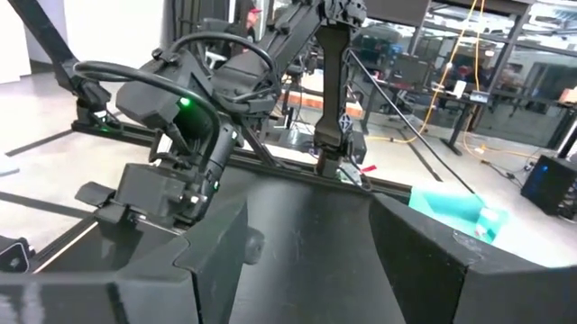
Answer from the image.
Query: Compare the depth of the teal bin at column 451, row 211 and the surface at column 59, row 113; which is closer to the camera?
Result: The teal bin at column 451, row 211
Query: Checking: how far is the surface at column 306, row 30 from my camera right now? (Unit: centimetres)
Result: 38.6 centimetres
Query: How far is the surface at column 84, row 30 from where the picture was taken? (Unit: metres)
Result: 3.571 metres
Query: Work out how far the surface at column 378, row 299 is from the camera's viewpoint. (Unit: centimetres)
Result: 40.7 centimetres
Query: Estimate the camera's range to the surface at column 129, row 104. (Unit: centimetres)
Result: 24.3 centimetres
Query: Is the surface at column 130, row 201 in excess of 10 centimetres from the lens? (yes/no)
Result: Yes
